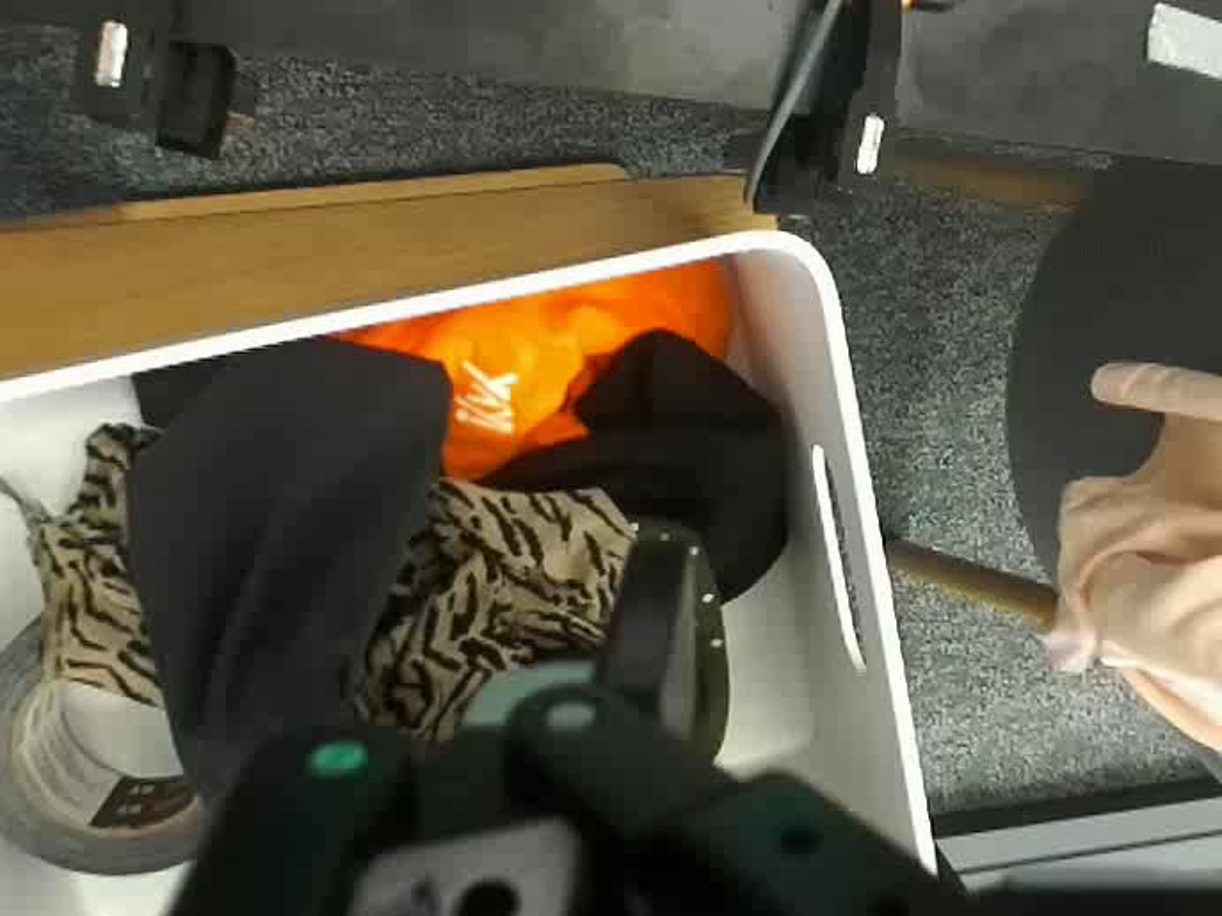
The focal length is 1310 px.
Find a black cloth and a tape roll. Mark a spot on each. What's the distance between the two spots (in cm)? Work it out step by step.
Black cloth: pixel (680, 454), depth ~ 54.7 cm
Tape roll: pixel (95, 819), depth ~ 55.1 cm
Difference in the image plane ~ 29.1 cm
Depth difference = 55.1 - 54.7 = 0.4 cm
Distance = sqrt(difference in the image plane**2 + depth difference**2) = sqrt(29.1**2 + 0.4**2) = 29.1 cm
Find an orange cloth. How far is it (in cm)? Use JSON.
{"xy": [522, 351], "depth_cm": 54.4}
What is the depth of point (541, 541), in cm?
53.3
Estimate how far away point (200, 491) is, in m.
0.489
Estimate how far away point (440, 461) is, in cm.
51.4
